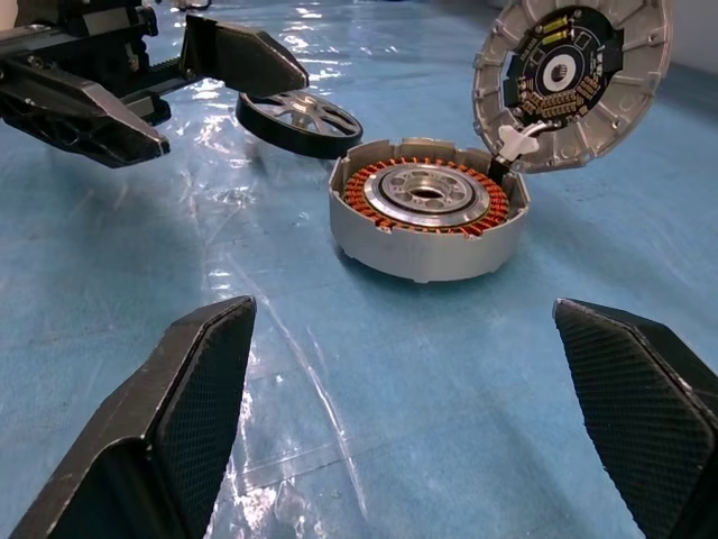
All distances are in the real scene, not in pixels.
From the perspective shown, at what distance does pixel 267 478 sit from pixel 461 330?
9.4cm

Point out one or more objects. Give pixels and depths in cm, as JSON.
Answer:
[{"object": "spoked rotor", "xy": [296, 122], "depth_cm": 28.7}]

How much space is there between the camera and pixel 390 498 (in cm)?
13.0

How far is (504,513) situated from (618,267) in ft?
0.49

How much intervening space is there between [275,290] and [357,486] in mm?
92

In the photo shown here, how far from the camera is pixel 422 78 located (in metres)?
0.44

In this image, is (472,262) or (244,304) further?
(472,262)

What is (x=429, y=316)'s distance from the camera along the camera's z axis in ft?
0.62

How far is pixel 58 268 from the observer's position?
7.86 inches

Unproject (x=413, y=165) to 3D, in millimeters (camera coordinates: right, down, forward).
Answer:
(31, -53, 225)

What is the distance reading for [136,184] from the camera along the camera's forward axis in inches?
10.18

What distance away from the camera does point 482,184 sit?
0.22m

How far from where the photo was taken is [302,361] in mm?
166

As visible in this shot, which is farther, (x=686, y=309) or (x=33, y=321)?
(x=686, y=309)

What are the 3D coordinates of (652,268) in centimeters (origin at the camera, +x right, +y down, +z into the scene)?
(15.2, 0.0, 22.2)

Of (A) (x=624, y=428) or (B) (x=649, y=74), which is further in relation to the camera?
(B) (x=649, y=74)

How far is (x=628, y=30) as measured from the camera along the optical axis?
17.4 centimetres

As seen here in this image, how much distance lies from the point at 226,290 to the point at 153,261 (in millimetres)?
42
